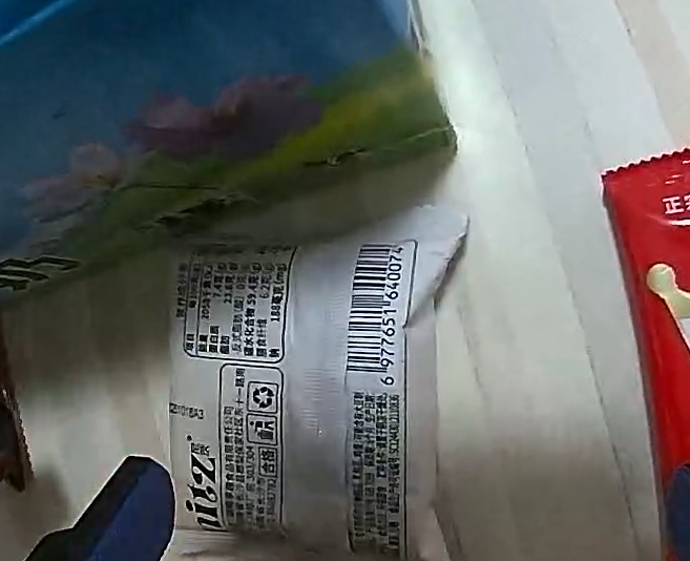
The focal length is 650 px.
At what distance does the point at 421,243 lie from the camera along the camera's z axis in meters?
0.159

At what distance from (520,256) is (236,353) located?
7.7cm

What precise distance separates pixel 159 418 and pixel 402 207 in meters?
0.091

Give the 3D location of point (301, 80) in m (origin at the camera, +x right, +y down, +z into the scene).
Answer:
(-0.008, -0.033, 0.106)

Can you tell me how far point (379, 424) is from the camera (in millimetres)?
157

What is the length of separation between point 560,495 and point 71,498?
14.9 cm

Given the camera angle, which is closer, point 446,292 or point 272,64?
point 272,64

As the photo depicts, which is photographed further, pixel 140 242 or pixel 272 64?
pixel 140 242

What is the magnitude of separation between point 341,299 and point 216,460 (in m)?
0.057

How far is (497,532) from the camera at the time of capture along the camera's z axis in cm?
14.9

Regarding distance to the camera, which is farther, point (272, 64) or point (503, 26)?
point (503, 26)

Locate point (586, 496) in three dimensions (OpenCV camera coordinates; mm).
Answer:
(57, 53, 143)

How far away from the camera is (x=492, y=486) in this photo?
0.495 ft

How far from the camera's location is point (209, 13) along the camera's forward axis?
3.04 inches

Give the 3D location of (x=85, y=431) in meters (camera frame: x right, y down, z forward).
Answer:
(-0.082, 0.046, 0.188)

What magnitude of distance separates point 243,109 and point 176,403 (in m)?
0.097

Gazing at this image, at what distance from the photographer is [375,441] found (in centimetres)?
15.7

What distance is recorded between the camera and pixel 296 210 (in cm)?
17.6

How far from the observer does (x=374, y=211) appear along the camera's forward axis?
0.168 metres

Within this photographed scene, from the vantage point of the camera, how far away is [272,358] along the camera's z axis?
0.167 m
